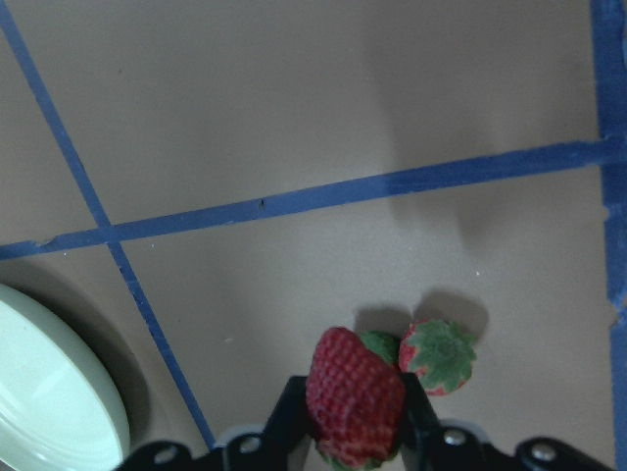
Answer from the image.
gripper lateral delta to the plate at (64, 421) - 20.4cm left
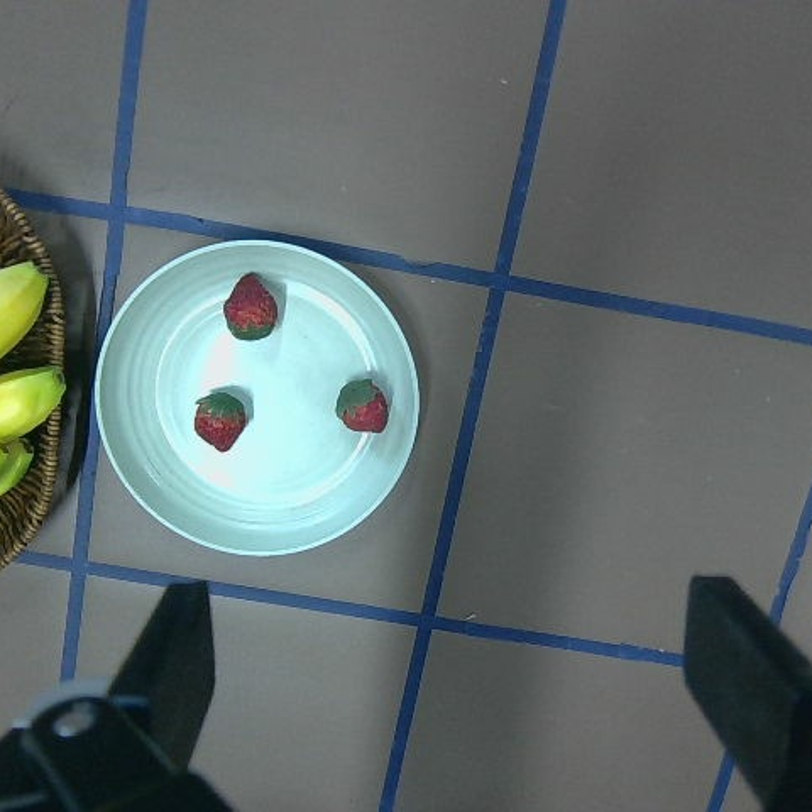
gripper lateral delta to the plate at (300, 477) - 7.8cm left
